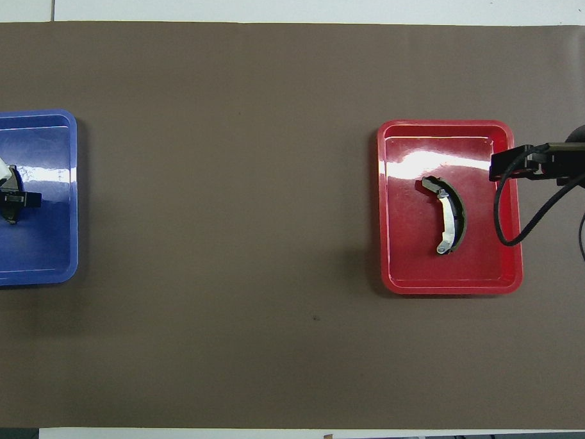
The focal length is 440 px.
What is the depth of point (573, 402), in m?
0.815
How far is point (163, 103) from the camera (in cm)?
88.6
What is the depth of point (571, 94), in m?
0.884
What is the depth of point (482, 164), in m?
0.867
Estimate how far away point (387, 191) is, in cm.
84.8
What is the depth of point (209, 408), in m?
0.814
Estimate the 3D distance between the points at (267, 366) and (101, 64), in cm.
67.8
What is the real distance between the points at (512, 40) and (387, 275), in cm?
55.1
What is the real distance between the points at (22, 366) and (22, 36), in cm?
65.5
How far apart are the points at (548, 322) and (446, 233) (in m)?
0.258
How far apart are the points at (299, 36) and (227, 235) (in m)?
0.429
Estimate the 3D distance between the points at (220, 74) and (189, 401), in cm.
63.6
